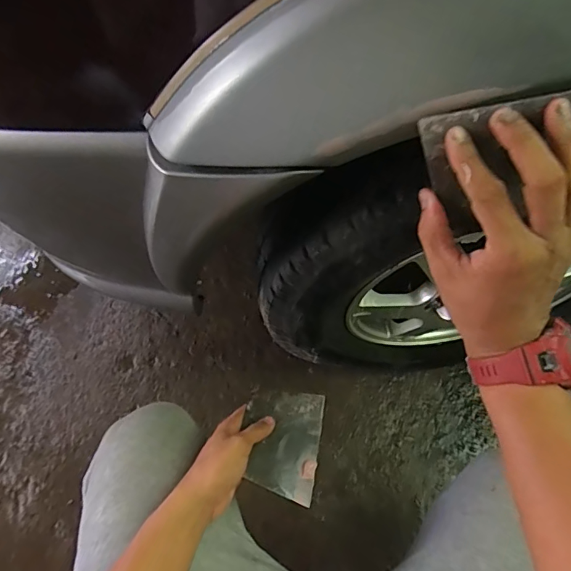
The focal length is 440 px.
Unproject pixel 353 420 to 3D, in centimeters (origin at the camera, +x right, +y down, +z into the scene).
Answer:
(13.4, 26.7, 88.2)

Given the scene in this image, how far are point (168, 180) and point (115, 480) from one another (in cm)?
35.4

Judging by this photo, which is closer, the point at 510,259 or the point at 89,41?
the point at 510,259

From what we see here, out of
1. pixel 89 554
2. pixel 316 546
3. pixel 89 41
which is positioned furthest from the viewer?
pixel 89 41

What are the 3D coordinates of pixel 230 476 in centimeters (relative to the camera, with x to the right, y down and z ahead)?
(-6.0, 20.8, 48.6)

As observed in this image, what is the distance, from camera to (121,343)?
38.80 inches

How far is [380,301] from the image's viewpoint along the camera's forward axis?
66.5 centimetres

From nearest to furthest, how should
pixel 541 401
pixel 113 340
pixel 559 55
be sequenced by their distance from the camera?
pixel 559 55 → pixel 541 401 → pixel 113 340

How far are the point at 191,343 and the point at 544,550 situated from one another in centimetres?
78.1

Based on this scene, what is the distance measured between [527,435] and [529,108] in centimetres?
22.8

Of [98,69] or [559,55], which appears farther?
[98,69]

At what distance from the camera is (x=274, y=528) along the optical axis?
803mm

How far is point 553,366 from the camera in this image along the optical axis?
31.8cm

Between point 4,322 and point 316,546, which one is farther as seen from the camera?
point 4,322

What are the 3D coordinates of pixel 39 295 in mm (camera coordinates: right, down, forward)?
(-572, 22, 1036)

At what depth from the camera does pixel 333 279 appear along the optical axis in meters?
0.549

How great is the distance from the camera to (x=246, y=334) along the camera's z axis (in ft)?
3.243

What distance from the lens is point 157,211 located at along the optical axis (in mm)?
420

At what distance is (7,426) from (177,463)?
1.936ft

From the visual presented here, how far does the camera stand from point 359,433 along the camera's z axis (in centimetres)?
87.1

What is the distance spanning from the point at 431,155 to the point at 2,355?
1.023m

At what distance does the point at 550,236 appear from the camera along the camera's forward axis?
0.287m
